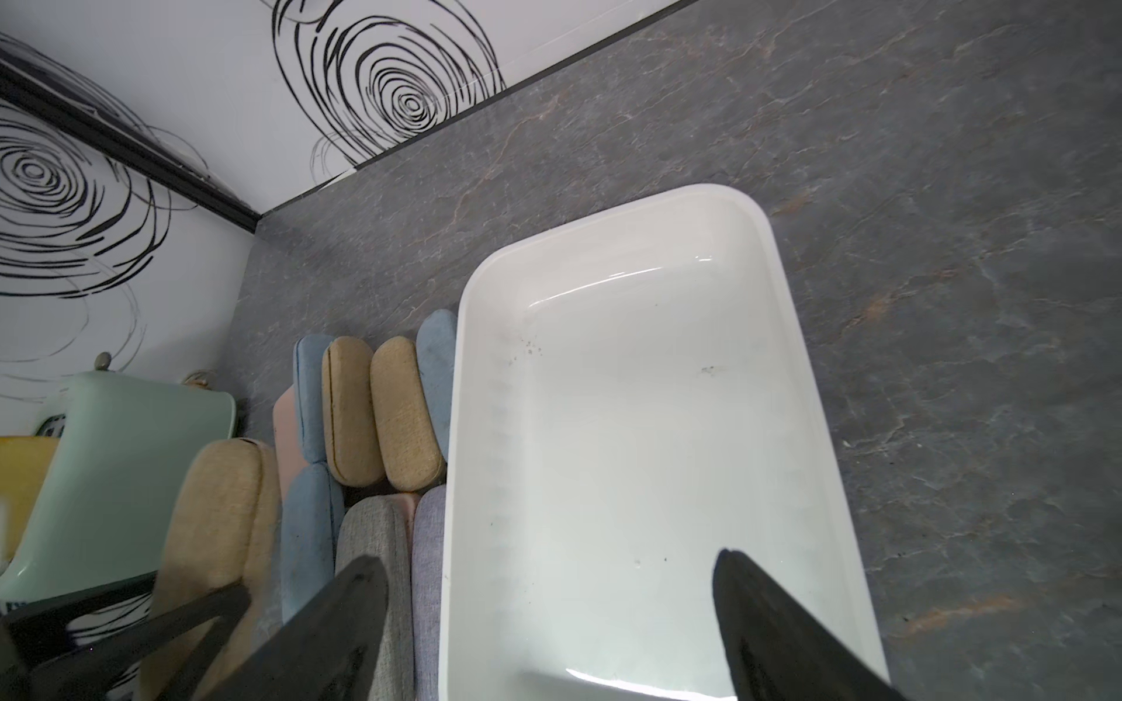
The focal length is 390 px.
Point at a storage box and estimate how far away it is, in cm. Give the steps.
Position in the image: (782, 292)
Edges: (448, 475), (828, 428)
Size in pixels = sqrt((828 - 448)^2 + (475 - 428)^2) = 383 px
Actual size ≈ 25.1 cm
Depth = focal length * actual size / size in pixels = 390 * 25.1 / 383 = 25.6 cm
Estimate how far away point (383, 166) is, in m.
0.606
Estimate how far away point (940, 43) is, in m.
0.310
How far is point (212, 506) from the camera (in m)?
0.236
